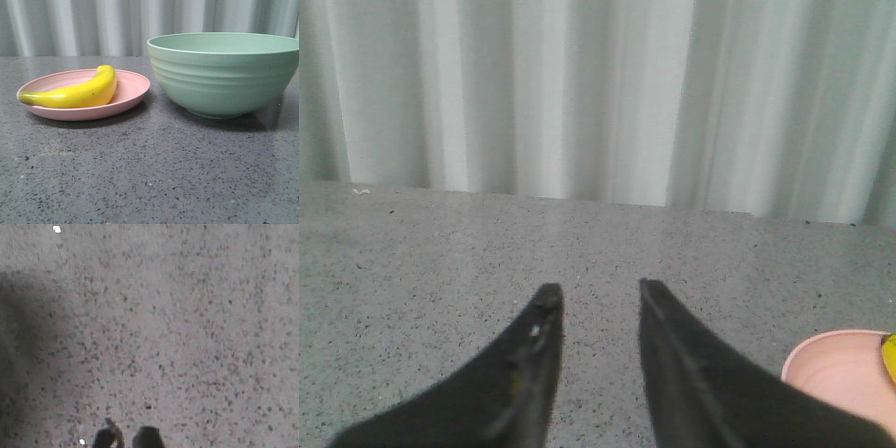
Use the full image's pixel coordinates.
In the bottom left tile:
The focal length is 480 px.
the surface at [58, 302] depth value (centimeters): 31
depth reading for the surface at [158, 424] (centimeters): 24
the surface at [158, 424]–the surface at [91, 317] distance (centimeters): 9
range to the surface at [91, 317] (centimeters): 29
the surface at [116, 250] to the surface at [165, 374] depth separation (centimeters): 8
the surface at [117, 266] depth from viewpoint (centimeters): 32
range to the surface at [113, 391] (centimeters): 25
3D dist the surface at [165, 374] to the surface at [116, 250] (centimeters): 12
